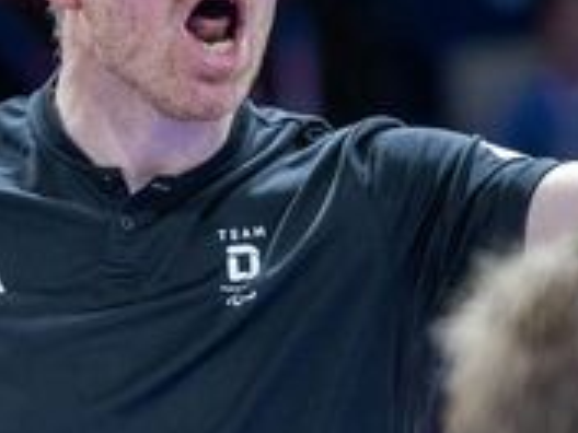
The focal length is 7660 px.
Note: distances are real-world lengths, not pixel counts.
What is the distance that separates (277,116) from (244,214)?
0.44 meters

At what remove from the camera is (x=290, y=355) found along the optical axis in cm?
871

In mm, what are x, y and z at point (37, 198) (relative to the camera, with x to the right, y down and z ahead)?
(-300, -22, 9161)

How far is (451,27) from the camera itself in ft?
72.5

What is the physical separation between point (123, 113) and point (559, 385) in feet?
10.9

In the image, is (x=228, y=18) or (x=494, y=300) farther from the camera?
(x=228, y=18)

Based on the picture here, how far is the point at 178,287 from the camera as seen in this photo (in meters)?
8.88

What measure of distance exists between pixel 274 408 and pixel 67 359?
0.30 meters

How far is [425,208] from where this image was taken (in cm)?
880

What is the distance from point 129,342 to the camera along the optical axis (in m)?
8.83

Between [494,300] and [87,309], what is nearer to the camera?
[494,300]

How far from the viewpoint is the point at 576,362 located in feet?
19.4

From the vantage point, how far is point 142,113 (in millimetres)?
9182

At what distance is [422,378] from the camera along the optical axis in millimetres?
8948

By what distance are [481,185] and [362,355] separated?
236 millimetres

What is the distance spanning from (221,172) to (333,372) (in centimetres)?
50

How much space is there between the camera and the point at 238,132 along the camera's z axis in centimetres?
926

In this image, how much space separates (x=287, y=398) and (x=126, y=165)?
1.93 ft

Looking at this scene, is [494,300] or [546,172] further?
[546,172]

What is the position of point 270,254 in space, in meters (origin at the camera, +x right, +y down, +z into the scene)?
(-0.02, 0.04, 8.88)

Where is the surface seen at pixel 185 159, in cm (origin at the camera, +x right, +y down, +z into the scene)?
(-12, -7, 914)
